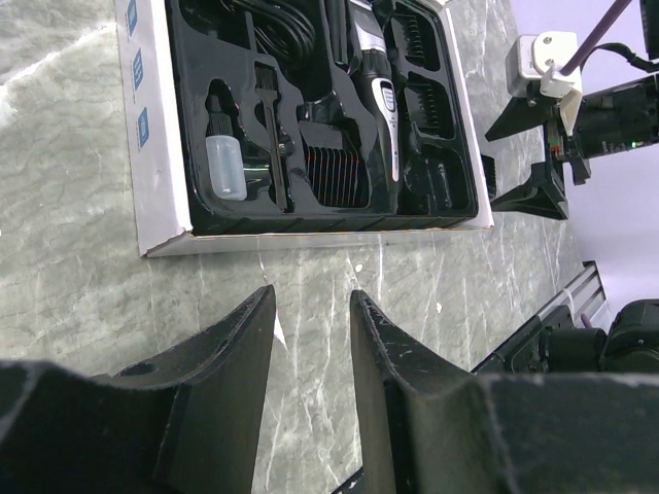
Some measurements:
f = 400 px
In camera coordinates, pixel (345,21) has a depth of 27.6 cm.
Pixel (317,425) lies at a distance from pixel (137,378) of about 22.0 cm.
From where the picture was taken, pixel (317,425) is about 26.5 cm away.
